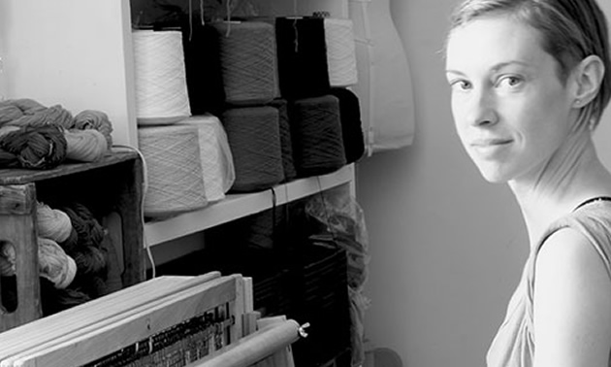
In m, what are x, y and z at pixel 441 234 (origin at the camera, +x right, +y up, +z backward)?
(0.48, -0.18, -3.93)

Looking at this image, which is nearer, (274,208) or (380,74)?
(274,208)

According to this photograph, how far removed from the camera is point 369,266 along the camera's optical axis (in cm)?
395

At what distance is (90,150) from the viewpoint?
194 cm

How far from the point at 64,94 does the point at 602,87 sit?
4.71ft

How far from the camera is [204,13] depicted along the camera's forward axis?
9.65ft

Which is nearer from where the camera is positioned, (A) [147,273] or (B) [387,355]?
(A) [147,273]

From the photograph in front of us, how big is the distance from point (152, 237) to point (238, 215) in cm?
36

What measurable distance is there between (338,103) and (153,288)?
1494mm

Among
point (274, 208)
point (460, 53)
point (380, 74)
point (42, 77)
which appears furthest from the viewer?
point (380, 74)

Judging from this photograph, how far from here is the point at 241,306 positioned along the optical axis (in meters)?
1.72

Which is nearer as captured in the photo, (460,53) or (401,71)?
(460,53)

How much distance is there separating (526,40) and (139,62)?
4.45 feet

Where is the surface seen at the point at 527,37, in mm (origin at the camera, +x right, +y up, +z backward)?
(198, 130, -990)

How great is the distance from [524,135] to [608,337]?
197mm

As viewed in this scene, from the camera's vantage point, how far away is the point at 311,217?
3.21 m

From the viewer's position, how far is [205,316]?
165 cm

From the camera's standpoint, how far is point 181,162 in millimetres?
2291

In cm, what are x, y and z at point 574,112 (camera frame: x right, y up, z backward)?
(25, 7, -104)

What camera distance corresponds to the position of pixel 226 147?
254 cm

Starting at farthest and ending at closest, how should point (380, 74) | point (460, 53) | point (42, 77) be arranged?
point (380, 74) → point (42, 77) → point (460, 53)

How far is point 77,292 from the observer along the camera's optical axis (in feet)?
6.21

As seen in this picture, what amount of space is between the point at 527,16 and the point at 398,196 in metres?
2.91
